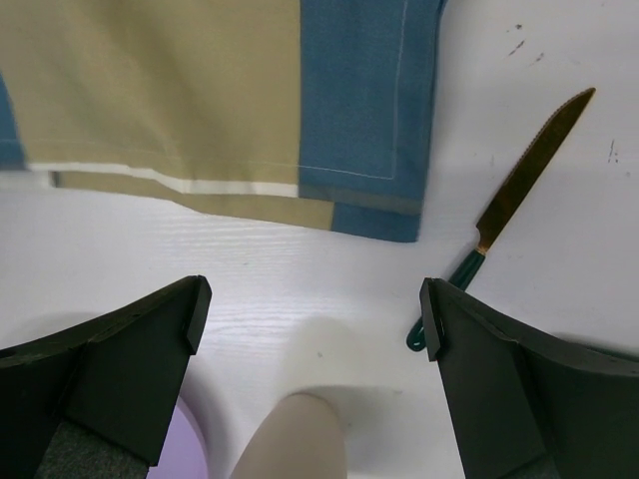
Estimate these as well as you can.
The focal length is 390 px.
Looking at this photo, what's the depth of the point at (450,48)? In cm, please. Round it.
23 cm
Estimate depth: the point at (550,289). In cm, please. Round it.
26 cm
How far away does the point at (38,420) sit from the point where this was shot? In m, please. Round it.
0.07 m
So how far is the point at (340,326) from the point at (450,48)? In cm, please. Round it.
20 cm
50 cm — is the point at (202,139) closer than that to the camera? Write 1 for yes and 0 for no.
1
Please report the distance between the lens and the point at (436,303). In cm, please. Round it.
14 cm
